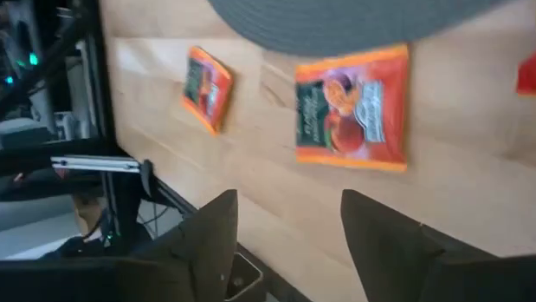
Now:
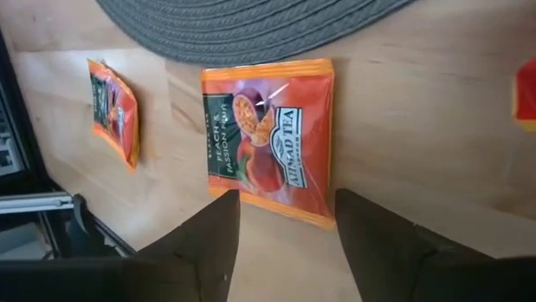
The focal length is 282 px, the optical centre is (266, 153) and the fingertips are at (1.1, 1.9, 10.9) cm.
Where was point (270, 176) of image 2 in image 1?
[352, 139]
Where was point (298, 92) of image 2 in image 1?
[380, 71]
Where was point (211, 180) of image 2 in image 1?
[298, 149]
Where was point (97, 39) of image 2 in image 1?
[200, 31]
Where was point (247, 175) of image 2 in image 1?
[331, 141]
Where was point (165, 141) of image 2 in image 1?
[249, 112]
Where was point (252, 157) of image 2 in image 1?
[337, 125]
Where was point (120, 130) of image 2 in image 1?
[210, 103]
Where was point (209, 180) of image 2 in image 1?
[296, 149]
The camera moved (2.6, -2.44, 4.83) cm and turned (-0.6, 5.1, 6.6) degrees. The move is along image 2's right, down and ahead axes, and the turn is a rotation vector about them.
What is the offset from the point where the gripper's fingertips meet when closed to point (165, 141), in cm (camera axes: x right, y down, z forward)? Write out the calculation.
In image 1: (249, 112)
Lens distortion: small
Without the rotation = (249, 112) rotated by (0.6, -5.1, -6.6) degrees = (219, 112)
Disparity in x = 219 − 165 = 54 px
Pixels from centre = 219 − 266 = -47 px
Depth = (focal length × move right − pixels from centre × move ahead) / disparity = (282 × 2.6 − (-47) × 4.83) / 54 = (733.2 − (-227.01)) / 54 = 960.21 / 54 = 17.8 cm
Right of the camera = (x − centre x) × depth / focal length = (165 − 266) × 17.8 / 282 = -6.4 cm
Down from the camera = (y − centre y) × depth / focal length = (141 − 153) × 17.8 / 282 = -0.8 cm
From the fingertips = (right, down, depth) − fingertips = (-6.4, -0.8, 17.8) − (1.1, 1.9, 10.9) = (-7.5, -2.7, 6.9) cm
Between the fingers? no
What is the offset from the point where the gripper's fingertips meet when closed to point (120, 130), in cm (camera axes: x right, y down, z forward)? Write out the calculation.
In image 1: (210, 103)
Lens distortion: small
Without the rotation = (210, 103) rotated by (0.6, -5.1, -6.6) degrees = (178, 107)
Disparity in x = 178 − 120 = 58 px
Pixels from centre = 178 − 266 = -88 px
Depth = (focal length × move right − pixels from centre × move ahead) / disparity = (282 × 2.6 − (-88) × 4.83) / 58 = (733.2 − (-425.04)) / 58 = 1158.24 / 58 = 20.0 cm
Right of the camera = (x − centre x) × depth / focal length = (120 − 266) × 20.0 / 282 = -10.4 cm
Down from the camera = (y − centre y) × depth / focal length = (130 − 153) × 20.0 / 282 = -1.6 cm
From the fingertips = (right, down, depth) − fingertips = (-10.4, -1.6, 20.0) − (1.1, 1.9, 10.9) = (-11.5, -3.5, 9.1) cm
Between the fingers? no
